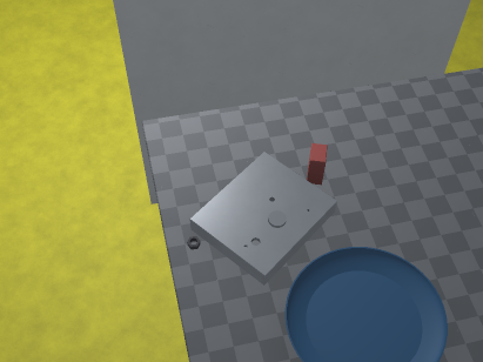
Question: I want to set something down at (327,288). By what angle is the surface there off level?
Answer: 1 deg.

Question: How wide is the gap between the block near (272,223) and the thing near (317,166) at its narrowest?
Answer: 0.6 inches.

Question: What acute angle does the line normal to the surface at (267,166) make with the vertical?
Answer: 0 deg.

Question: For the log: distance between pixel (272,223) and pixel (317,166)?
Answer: 5.4 inches.

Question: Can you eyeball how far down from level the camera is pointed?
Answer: 53 deg.

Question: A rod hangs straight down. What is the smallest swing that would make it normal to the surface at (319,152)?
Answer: 0 deg.

